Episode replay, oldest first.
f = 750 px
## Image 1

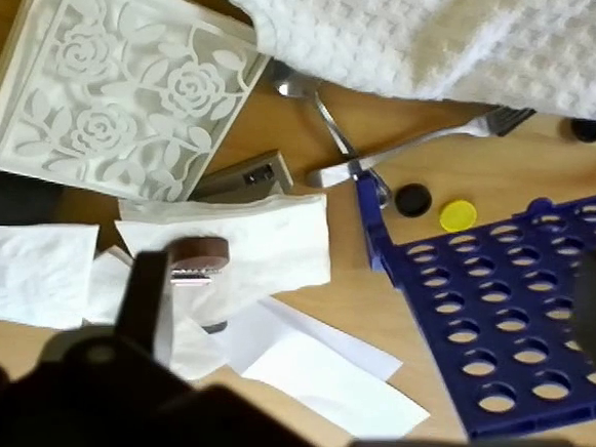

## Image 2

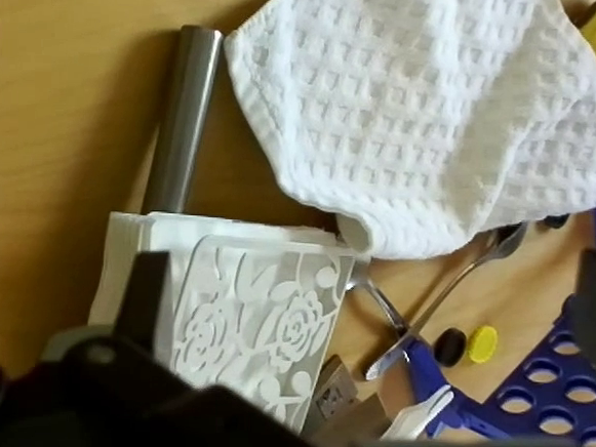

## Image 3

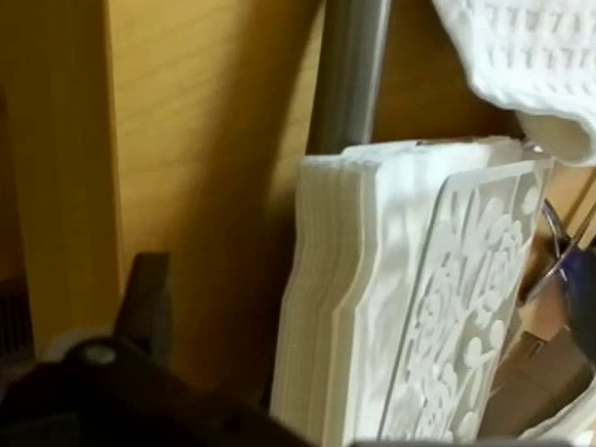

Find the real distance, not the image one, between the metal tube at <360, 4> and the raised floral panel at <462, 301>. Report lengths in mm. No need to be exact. 116 mm
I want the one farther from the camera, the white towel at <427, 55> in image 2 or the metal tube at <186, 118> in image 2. The white towel
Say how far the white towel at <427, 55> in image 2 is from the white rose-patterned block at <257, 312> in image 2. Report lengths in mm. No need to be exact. 203 mm
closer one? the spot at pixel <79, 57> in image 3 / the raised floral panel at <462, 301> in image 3 The spot at pixel <79, 57> in image 3
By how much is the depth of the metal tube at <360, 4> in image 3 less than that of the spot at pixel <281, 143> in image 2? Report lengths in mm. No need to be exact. 150 mm
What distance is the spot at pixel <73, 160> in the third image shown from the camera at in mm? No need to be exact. 239 mm
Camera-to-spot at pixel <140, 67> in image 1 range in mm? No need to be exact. 521 mm
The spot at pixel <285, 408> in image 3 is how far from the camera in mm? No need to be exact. 241 mm
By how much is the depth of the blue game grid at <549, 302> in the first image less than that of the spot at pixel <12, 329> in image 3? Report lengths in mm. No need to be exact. 490 mm
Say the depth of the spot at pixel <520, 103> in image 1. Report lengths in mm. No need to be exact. 603 mm
